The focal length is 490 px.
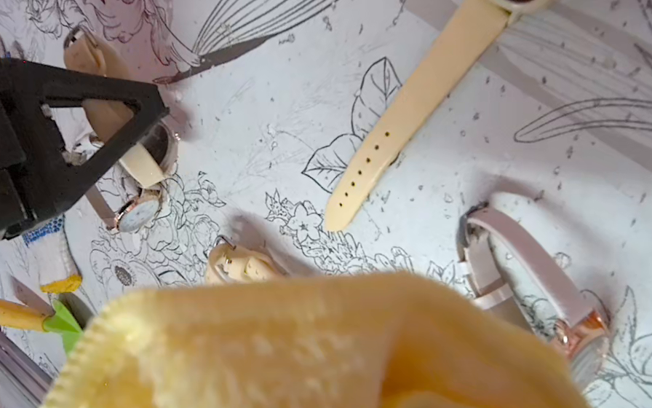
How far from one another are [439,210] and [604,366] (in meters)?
0.074

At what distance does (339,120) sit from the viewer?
0.217 meters

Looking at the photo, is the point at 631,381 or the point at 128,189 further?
the point at 128,189

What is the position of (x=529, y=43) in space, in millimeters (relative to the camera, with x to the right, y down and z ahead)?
(65, -49, 167)

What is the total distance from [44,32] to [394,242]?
11.98 inches

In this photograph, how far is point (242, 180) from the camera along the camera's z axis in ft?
0.860

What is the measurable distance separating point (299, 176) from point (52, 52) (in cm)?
23.8

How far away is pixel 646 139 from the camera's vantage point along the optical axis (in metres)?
0.156

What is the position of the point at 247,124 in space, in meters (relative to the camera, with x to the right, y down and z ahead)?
(-0.042, -0.038, 0.250)

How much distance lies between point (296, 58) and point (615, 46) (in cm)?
12.1

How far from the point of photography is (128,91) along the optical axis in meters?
0.241

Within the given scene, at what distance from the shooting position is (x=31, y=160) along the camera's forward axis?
0.639 ft

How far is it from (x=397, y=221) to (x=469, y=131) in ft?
0.155

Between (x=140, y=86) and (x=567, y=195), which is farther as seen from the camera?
(x=140, y=86)

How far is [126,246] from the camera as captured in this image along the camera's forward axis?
35.3 centimetres

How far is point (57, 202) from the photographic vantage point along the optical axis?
201mm

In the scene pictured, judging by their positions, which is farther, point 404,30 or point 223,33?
point 223,33

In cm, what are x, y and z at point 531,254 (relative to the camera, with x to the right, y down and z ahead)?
(6.6, 1.5, 16.8)

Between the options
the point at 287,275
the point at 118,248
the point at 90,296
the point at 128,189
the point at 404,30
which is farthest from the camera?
the point at 90,296

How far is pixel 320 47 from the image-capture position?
21.3cm

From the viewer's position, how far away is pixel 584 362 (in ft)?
0.541

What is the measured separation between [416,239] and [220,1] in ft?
0.469

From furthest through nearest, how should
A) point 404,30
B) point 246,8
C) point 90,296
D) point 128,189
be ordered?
point 90,296 → point 128,189 → point 246,8 → point 404,30
